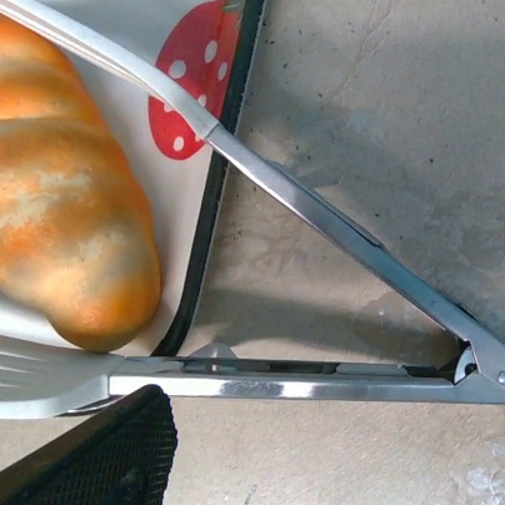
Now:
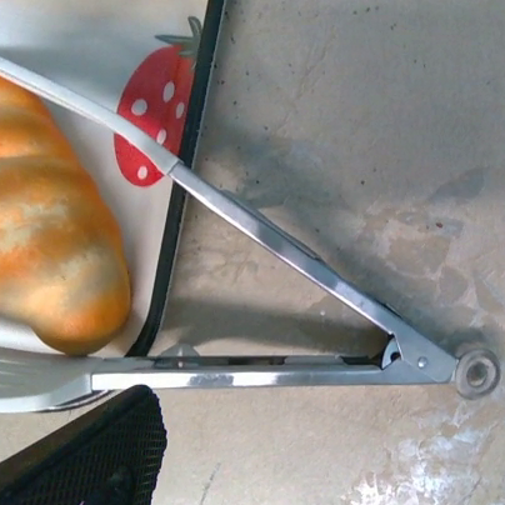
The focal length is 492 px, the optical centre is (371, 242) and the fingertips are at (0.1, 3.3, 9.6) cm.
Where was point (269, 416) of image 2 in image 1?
[315, 433]
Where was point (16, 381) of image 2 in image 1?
[25, 381]
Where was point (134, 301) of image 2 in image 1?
[164, 292]
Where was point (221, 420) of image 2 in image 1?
[260, 435]
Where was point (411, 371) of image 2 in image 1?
[490, 388]
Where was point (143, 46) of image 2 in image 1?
[183, 1]
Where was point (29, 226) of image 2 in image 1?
[45, 198]
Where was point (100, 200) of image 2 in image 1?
[130, 174]
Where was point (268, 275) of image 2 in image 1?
[319, 267]
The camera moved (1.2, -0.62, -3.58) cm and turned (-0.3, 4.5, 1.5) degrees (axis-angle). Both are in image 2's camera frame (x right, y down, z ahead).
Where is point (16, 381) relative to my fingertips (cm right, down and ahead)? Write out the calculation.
In image 1: (25, 381)
Lens distortion: small
Corrected for the turn = (25, 381) rotated by (0.3, -4.5, -1.5) degrees = (-32, 397)
Parallax in x = -32 − 16 = -48 px
Pixels from centre = -32 − 371 = -403 px
Depth = (focal length × move right − pixels from centre × move ahead) / parallax = (492 × 1.2 − (-403) × (-3.58)) / (-48) = (590.4 − 1442.74) / (-48) = -852.34 / (-48) = 17.8 cm
Right of the camera ≈ -13.1 cm
Down from the camera ≈ 5.1 cm
Offset = (right, down, depth) − fingertips = (-13.1, 5.1, 17.8) − (0.1, 3.3, 9.6) = (-13.2, 1.8, 8.2) cm
Would the fingertips close on that exact spot? no
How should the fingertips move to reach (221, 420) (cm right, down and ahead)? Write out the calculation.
In image 1: (260, 435)
Lens distortion: small
Corrected for the turn = (260, 435) rotated by (0.3, -4.5, -1.5) degrees = (224, 439)
Parallax in y = 439 − 420 = 19 px
Pixels from centre = 439 − 242 = 197 px
Depth = (focal length × move down − pixels from centre × move ahead) / parallax = (492 × (-0.62) − 197 × (-3.58)) / 19 = (-305.04 − (-705.26)) / 19 = 400.22 / 19 = 21.1 cm
Right of the camera = (x − centre x) × depth / focal length = (221 − 371) × 21.1 / 492 = -6.4 cm
Down from the camera = (y − centre y) × depth / focal length = (420 − 242) × 21.1 / 492 = 7.6 cm
Offset = (right, down, depth) − fingertips = (-6.4, 7.6, 21.1) − (0.1, 3.3, 9.6) = (-6.5, 4.3, 11.5) cm
Would the fingertips close on that exact spot? no
